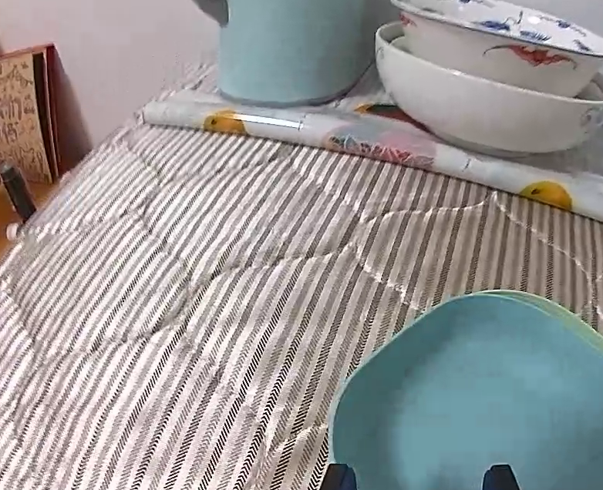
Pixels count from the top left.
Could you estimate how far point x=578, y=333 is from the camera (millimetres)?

Approx. 184 millimetres.

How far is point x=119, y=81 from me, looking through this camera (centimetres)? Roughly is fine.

Approx. 62 centimetres.

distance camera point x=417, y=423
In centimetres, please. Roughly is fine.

Approx. 18 centimetres.

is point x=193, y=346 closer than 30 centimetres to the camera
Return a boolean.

True

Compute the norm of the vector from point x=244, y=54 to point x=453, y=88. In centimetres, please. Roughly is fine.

Approx. 18 centimetres.

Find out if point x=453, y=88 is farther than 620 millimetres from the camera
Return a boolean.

False

